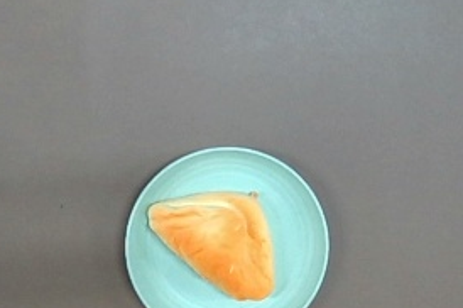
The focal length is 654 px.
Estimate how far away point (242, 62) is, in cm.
64.3
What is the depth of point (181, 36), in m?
0.639
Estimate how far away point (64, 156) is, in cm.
64.9
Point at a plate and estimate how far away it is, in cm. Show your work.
Location: (305, 193)
Endpoints: (125, 246), (329, 246)
Apparent size = 329 − 125 = 204 px
True size ≈ 20.1 cm
Depth = focal length × true size ÷ apparent size = 654 × 20.1 ÷ 204 = 64.4 cm
